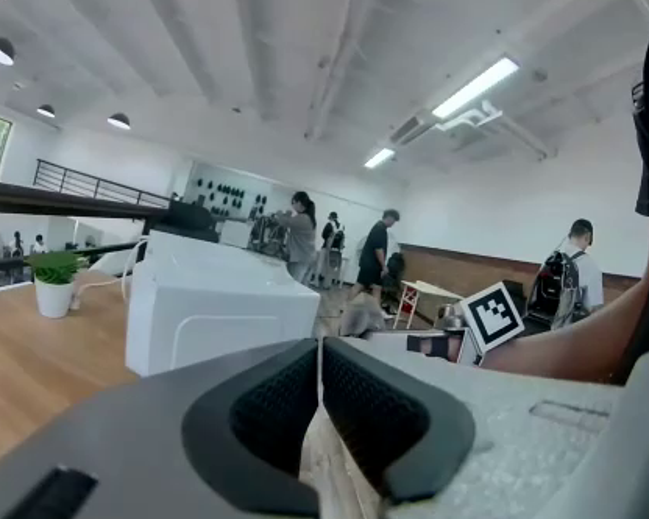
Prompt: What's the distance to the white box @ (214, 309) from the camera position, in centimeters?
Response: 34.3 cm, roughly.

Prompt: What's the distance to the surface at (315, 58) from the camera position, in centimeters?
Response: 266.6 cm, roughly.

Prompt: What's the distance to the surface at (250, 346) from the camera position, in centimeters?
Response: 40.0 cm, roughly.

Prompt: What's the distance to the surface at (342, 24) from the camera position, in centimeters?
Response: 171.3 cm, roughly.

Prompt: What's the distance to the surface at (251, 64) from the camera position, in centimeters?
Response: 290.2 cm, roughly.

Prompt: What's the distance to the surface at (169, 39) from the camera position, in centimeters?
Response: 250.0 cm, roughly.

